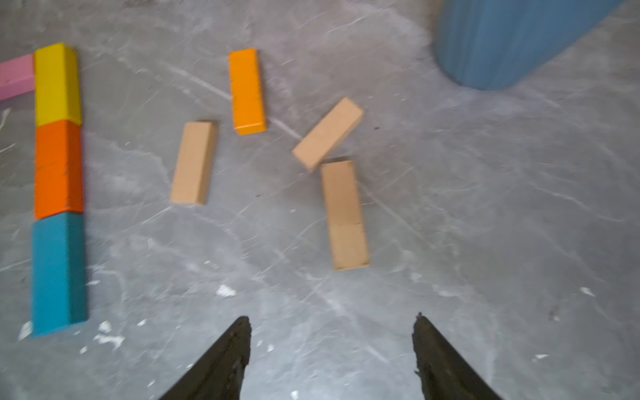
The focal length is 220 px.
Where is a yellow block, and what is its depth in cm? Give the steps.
Position in the image: (250, 122)
Edge pixels: (240, 51), (251, 133)
Span in the image = √((251 - 240)² + (133 - 51)²) = 83 px
Actual span ≈ 8.6 cm
Distance = focal length × actual span / span in the image = 220 × 8.6 / 83 = 22.8 cm
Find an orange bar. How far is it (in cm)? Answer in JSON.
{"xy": [65, 170], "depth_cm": 21.1}
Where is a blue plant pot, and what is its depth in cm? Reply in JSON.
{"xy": [496, 38], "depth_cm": 18.3}
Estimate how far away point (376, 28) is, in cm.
26.3
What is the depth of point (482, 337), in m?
0.186
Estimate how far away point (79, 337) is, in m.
0.190
